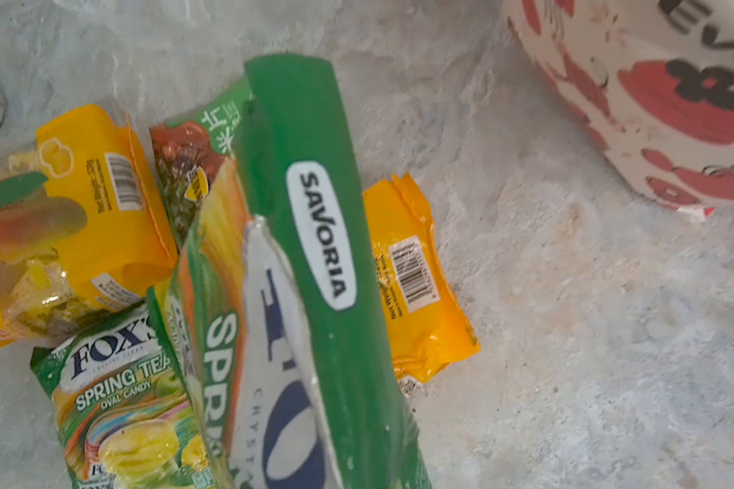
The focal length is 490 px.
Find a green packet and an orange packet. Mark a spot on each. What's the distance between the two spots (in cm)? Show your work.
Green packet: at (125, 424), depth ≈ 33.4 cm
Orange packet: at (428, 327), depth ≈ 31.8 cm
Offset across the image ≈ 21.2 cm
Depth offset = 33.4 − 31.8 = 1.6 cm
Total distance = √(offset across the image² + depth offset²) = √(21.2² + 1.6²) = 21.3 cm
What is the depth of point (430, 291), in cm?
32.5
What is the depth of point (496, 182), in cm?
38.4
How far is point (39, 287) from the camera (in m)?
0.333
